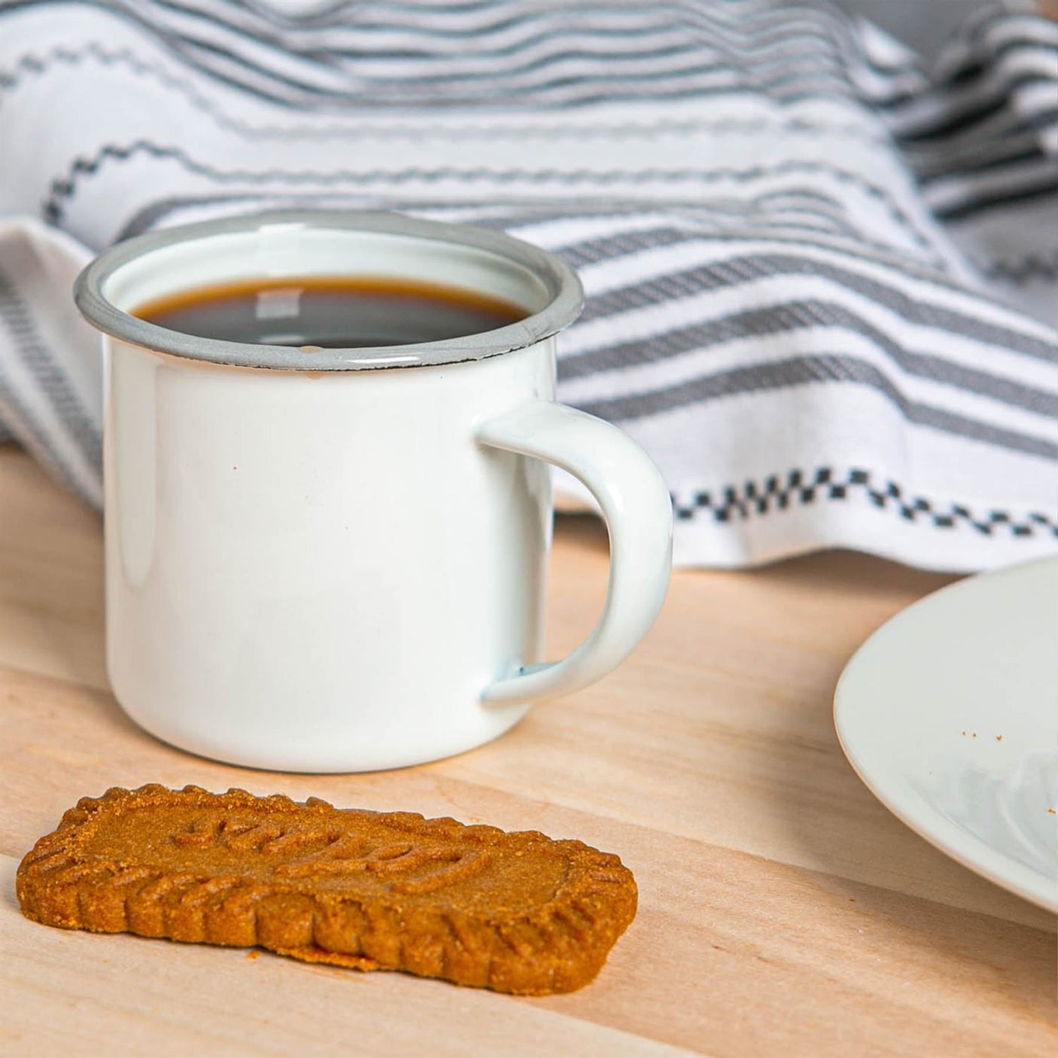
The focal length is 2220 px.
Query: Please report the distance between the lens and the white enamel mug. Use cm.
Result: Close to 27.1 centimeters.
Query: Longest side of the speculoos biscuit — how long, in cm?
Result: It comes to about 6.9 centimeters.
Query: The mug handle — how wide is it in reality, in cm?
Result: Maybe 2.6 centimeters.
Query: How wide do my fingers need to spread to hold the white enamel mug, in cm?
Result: Close to 7.8 centimeters.
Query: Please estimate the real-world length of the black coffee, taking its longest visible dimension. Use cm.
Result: Roughly 5.4 centimeters.
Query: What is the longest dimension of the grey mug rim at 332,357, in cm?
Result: Estimated 6.3 centimeters.
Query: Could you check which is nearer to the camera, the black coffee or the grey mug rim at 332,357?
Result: The grey mug rim is closer to the camera.
